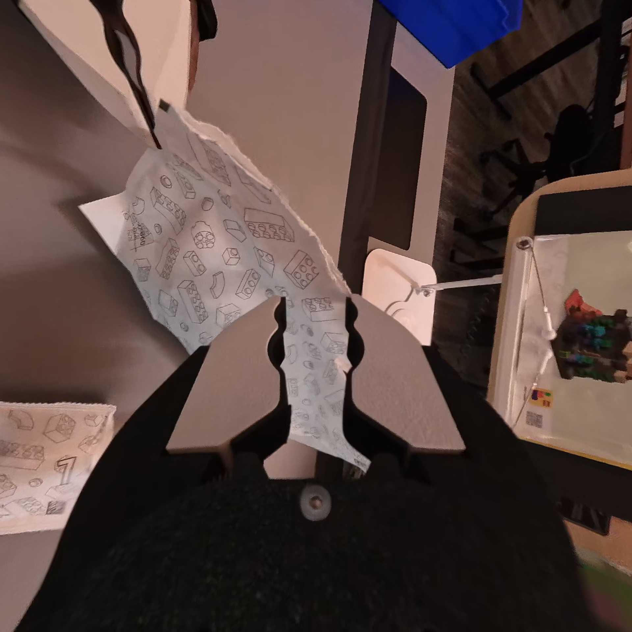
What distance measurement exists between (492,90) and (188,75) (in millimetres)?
2579

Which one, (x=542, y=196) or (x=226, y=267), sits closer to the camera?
(x=226, y=267)

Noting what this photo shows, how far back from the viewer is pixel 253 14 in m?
0.282

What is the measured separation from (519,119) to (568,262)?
2.810 meters

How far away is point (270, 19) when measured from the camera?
0.292 metres

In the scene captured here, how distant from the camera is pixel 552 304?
9.95 inches

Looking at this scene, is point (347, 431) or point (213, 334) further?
point (213, 334)

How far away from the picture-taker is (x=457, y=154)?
1.694 m

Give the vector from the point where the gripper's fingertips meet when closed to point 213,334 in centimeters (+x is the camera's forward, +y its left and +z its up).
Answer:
(5.0, 7.5, -2.2)

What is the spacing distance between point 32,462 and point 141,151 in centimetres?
25.9

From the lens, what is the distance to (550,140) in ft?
5.572

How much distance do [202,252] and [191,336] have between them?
2.89 inches

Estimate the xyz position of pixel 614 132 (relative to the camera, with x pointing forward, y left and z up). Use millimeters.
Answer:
(1164, -1311, 806)

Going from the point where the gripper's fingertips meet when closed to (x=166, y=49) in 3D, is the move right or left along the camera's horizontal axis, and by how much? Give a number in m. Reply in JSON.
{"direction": "left", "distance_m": 0.063}

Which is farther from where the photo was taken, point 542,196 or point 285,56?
point 285,56

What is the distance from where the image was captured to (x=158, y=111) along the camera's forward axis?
4.39 inches

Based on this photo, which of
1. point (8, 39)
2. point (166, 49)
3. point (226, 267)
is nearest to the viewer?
point (166, 49)

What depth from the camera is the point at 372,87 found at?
37.4cm

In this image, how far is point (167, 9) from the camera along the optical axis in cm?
10.8

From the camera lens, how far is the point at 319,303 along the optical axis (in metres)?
0.140

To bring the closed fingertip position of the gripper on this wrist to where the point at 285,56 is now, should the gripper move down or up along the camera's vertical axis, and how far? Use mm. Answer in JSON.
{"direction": "up", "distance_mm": 289}

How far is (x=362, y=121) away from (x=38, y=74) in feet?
1.089

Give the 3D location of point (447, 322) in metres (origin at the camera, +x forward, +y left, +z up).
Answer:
(1.711, -0.848, -0.039)

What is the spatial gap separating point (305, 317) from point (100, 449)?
0.208 meters

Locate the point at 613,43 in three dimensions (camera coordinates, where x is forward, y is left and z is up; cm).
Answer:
(116.9, -131.2, 120.2)

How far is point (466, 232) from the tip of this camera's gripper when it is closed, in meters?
1.995

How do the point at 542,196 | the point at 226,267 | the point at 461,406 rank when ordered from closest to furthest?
1. the point at 461,406
2. the point at 226,267
3. the point at 542,196
